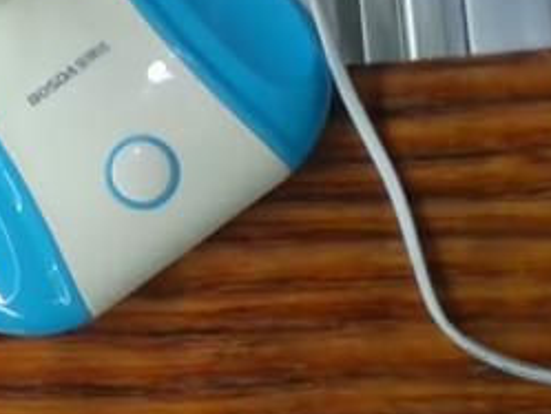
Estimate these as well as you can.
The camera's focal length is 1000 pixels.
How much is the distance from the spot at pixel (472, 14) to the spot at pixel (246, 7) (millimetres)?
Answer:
88 mm
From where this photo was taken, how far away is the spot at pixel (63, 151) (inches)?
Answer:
13.6 in
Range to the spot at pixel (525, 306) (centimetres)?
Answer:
36.5 cm
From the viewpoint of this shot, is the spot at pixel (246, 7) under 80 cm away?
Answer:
yes
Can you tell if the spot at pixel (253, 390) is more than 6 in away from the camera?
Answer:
yes
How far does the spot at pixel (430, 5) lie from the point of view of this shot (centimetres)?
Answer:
39.0 cm
